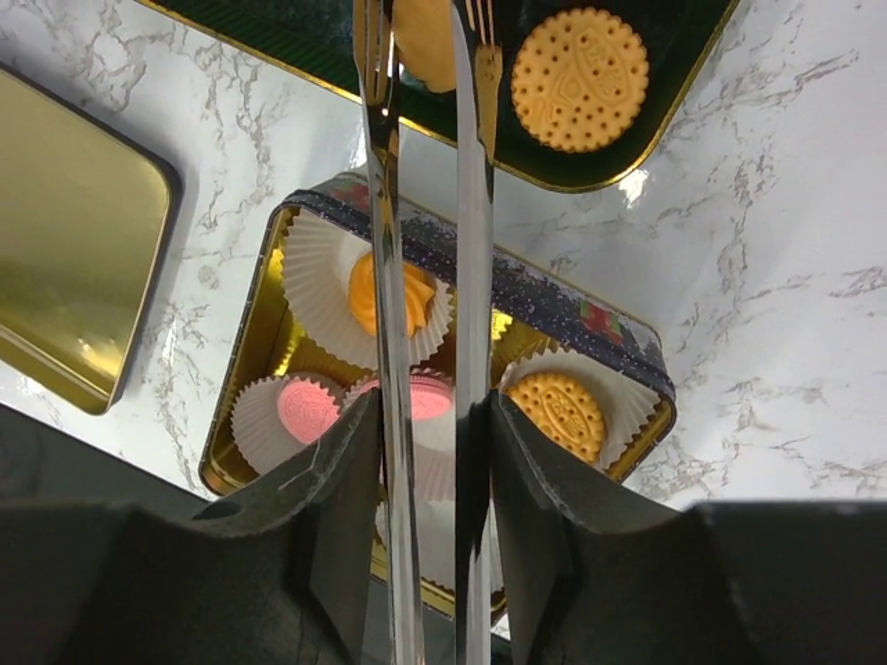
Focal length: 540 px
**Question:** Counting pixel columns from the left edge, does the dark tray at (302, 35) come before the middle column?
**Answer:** yes

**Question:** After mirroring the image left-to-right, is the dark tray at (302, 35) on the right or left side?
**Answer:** right

